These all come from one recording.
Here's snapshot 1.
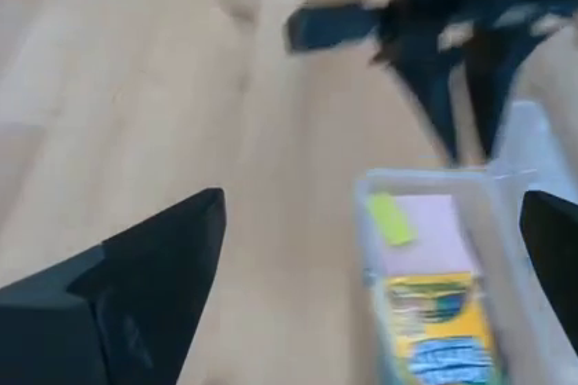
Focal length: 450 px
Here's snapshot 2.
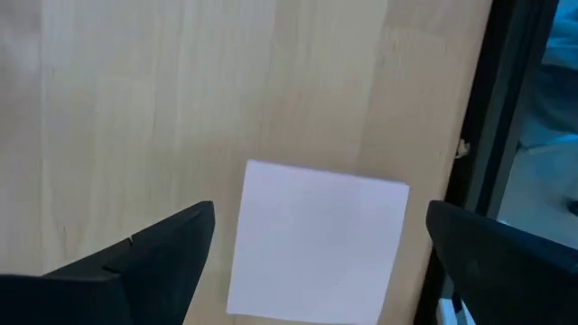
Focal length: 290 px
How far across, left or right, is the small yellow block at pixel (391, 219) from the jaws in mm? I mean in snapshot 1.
43 mm to the right.

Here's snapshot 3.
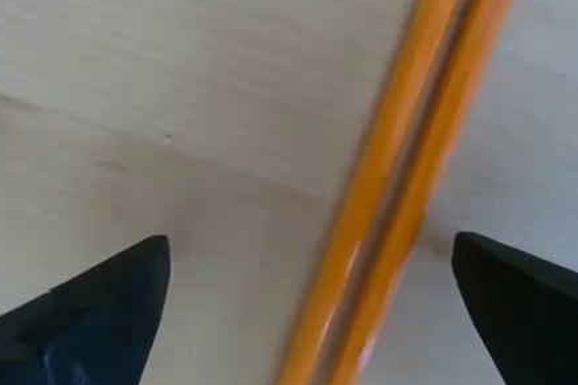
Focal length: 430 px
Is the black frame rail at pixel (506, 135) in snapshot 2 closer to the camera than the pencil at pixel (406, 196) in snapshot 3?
No.

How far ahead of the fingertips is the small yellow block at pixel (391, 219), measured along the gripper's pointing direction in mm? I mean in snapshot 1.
About 232 mm.

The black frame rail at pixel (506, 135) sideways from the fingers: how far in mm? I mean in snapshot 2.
92 mm to the right.

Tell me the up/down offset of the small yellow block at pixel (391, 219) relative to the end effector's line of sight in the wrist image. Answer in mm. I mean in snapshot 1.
137 mm down.

